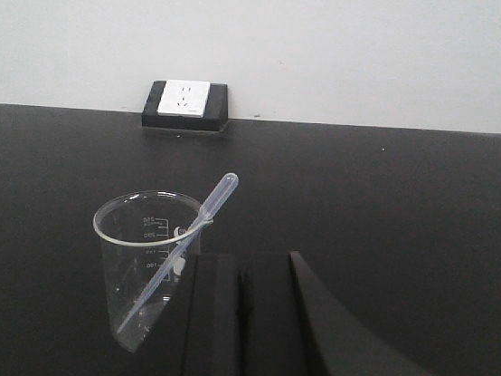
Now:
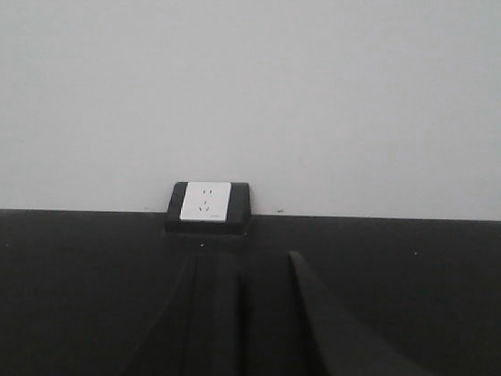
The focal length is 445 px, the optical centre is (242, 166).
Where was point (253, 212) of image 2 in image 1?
[231, 114]
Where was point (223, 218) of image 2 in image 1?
[201, 113]
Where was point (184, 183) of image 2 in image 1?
[163, 81]
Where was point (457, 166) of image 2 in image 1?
[429, 74]
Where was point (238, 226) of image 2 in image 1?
[215, 122]
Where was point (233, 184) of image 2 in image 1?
[212, 84]
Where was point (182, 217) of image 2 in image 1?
[159, 111]
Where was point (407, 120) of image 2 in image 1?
[386, 25]
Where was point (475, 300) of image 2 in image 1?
[433, 180]
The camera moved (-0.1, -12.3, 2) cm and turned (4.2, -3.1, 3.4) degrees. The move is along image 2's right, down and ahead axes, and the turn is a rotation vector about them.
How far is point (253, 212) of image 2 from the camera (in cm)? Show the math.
In image 1: (231, 114)
Lens distortion: small
Corrected for the turn = (231, 114) rotated by (-4.2, 3.1, -3.4) degrees = (253, 147)
Shift in y = 147 - 212 = -65 px
Pixels from centre = 147 - 166 = -19 px
Depth = (focal length · move down - pixels from centre · move ahead) / shift = (445 · (-12.3) - (-19) · 2) / (-65) = (-5473.5 - (-38)) / (-65) = -5435.5 / (-65) = 83.6 cm
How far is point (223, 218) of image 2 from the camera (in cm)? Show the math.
In image 1: (201, 113)
Lens distortion: small
Corrected for the turn = (201, 113) rotated by (-4.2, 3.1, -3.4) degrees = (223, 148)
Shift in y = 148 - 218 = -70 px
Pixels from centre = 148 - 166 = -18 px
Depth = (focal length · move down - pixels from centre · move ahead) / shift = (445 · (-12.3) - (-18) · 2) / (-70) = (-5473.5 - (-36)) / (-70) = -5437.5 / (-70) = 77.7 cm
